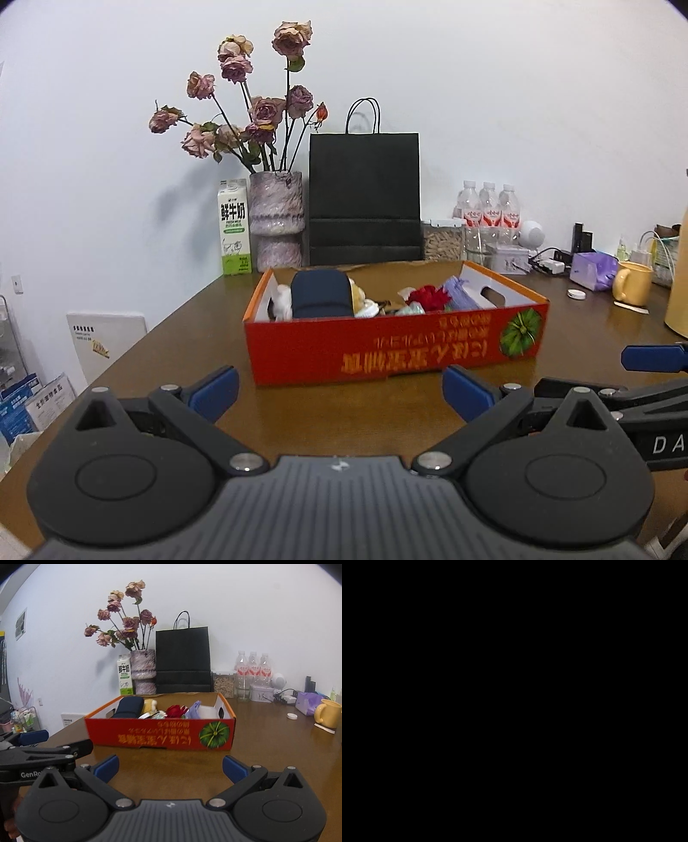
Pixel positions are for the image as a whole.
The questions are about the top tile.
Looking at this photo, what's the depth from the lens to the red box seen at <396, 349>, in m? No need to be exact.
0.30

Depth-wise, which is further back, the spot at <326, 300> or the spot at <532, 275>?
spot at <532, 275>

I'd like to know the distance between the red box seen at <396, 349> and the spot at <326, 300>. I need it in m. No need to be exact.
0.11

